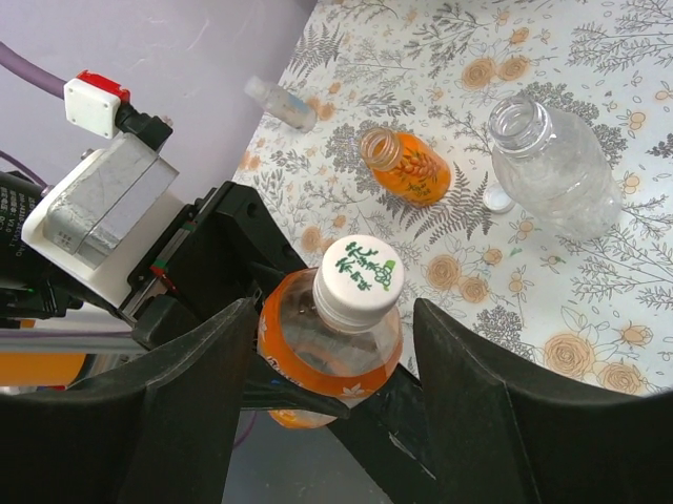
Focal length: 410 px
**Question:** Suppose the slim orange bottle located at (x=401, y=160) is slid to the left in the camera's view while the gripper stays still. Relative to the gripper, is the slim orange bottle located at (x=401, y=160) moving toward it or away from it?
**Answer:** toward it

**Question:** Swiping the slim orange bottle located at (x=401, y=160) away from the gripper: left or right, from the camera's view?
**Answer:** right

